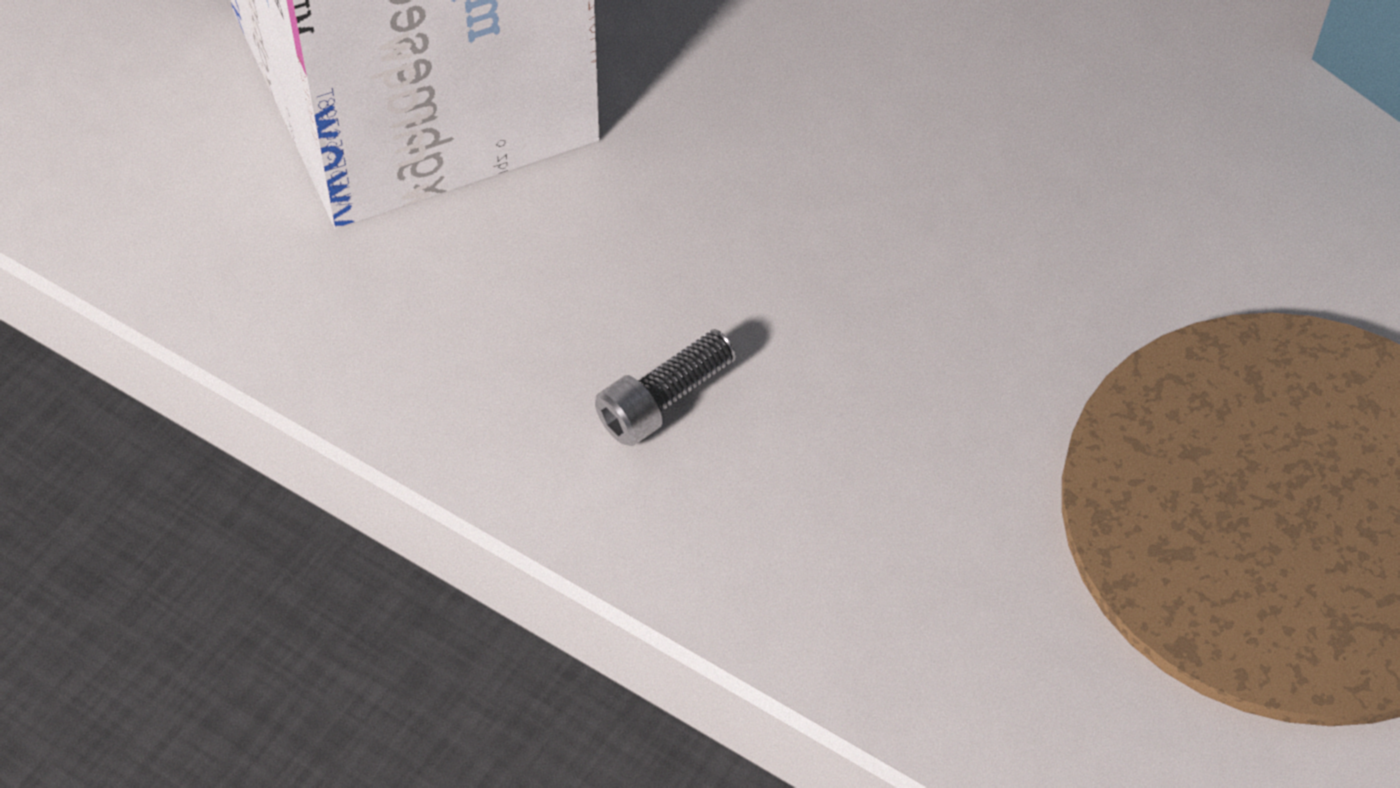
Question: What's the camera's distance to the bolt at 660,388, in centimeters?
Answer: I'd estimate 46.2 centimetres.

Question: The point at 661,407 is how far from the camera, in centimeters?
Answer: I'd say 46.3 centimetres.

Question: Of the point at 222,163 and the point at 1144,653, which sits deeper in the scene?
Answer: The point at 222,163, I'd say.

Question: Work out whether the point at 1284,524 or the point at 733,21 is the more distant one.
Answer: The point at 733,21.

Question: Please estimate how far the bolt at 660,388 lies from the point at 1144,653. Report lengths in centimeters.
Answer: That's roughly 10.5 centimetres.

Question: What's the 3D distance the point at 733,589 to the point at 733,21, in centimeters?
Answer: Looks like 14.7 centimetres.

Question: More than 90 centimetres between the camera and the point at 726,161?
Answer: no

